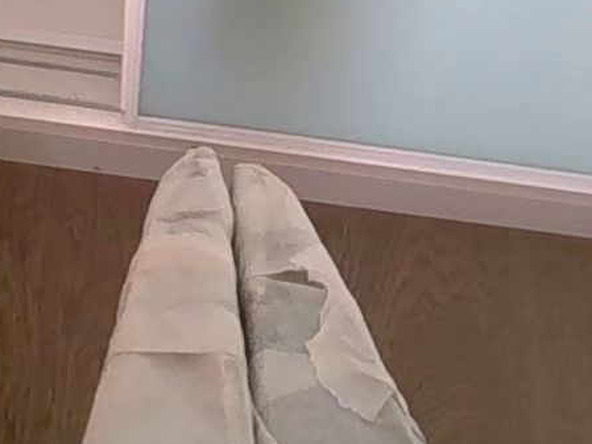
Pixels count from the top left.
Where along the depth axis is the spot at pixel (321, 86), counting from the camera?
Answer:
76.8 cm
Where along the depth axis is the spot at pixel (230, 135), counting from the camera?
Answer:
82.4 cm
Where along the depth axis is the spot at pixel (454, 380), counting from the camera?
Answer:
86.0 cm
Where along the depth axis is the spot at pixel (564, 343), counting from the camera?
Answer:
90.9 cm
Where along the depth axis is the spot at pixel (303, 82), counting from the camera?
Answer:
76.4 cm
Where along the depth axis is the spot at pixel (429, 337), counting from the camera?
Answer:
87.6 cm
